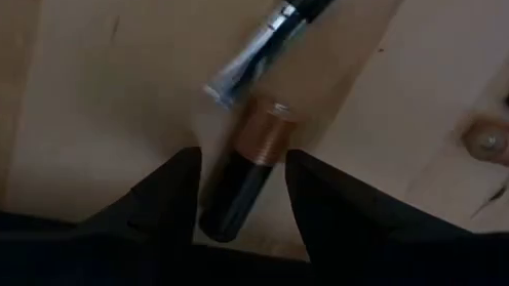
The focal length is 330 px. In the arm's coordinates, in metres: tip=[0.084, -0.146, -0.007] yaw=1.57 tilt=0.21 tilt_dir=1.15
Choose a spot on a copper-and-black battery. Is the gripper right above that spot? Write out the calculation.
Copper-and-black battery: pixel (244, 172)
Where the gripper would land: (240, 162)
Offset right in the picture ≈ 0.000 m
Offset up in the picture ≈ -0.001 m
Picture right, in the arm's axes = (cos(yaw), sin(yaw)) = (cos(1.57), sin(1.57)) = (0.001, 1.000)
Picture up, in the arm's axes = (-sin(yaw), cos(yaw)) = (-1.000, 0.001)
Move = offset right × picture right + offset up × picture up = 0.000 × (0.001, 1.000) + (-0.001) × (-1.000, 0.001) = (0.001, 0.000) m
Goal = tip + move = (0.084, -0.146) + (0.001, 0.000) = (0.085, -0.146) m
Length of the move = √(0.001² + 0.000²) = 0.001 m
Lined up (within 0.02 m)? 0.001 < 0.02, so yes
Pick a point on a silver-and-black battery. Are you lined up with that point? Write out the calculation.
Silver-and-black battery: pixel (274, 34)
Where the gripper would land: (240, 162)
Offset right in the picture ≈ 0.008 m
Offset up in the picture ≈ 0.042 m
Picture right, in the arm's axes = (cos(yaw), sin(yaw)) = (cos(1.57), sin(1.57)) = (0.001, 1.000)
Picture up, in the arm's axes = (-sin(yaw), cos(yaw)) = (-1.000, 0.001)
Move = offset right × picture right + offset up × picture up = 0.008 × (0.001, 1.000) + 0.042 × (-1.000, 0.001) = (-0.042, 0.008) m
Goal = tip + move = (0.084, -0.146) + (-0.042, 0.008) = (0.042, -0.138) m
Length of the move = √((-0.042)² + 0.008²) = 0.043 m
Lined up (within 0.02 m)? 0.043 ≥ 0.02, so no
